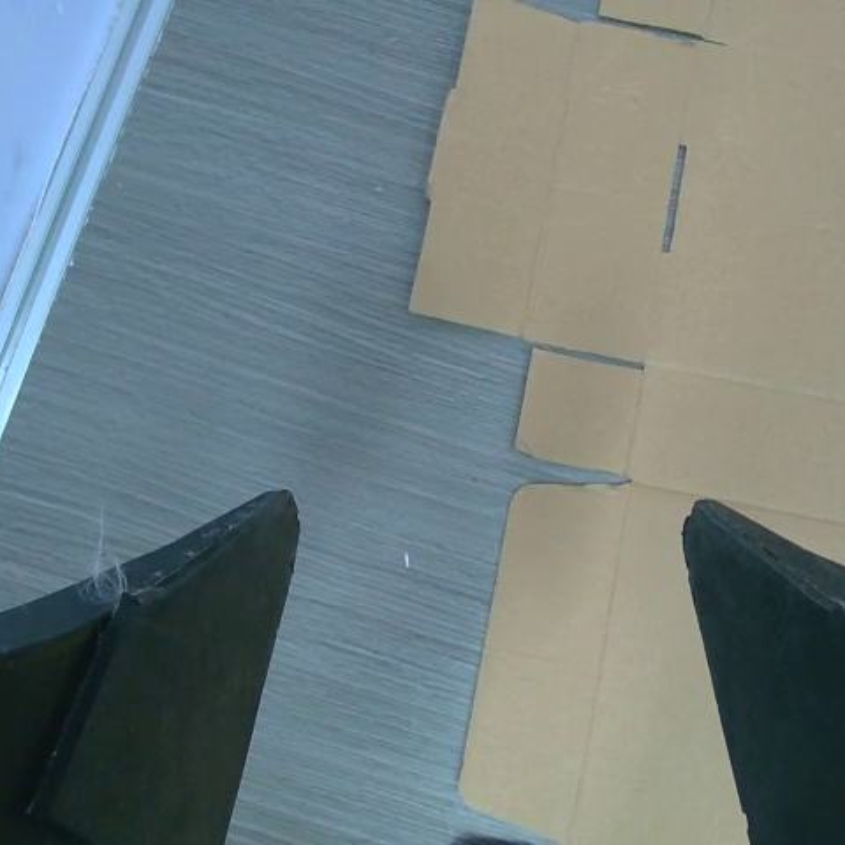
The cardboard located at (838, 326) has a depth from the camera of 14 inches.
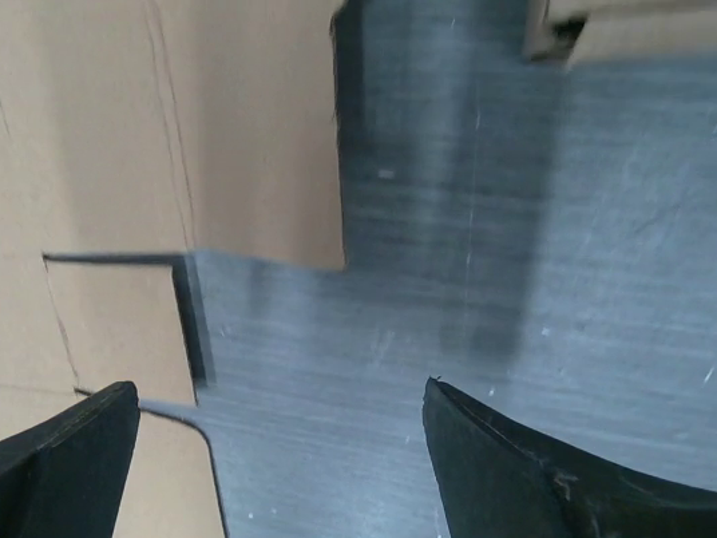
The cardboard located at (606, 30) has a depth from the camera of 3 inches.
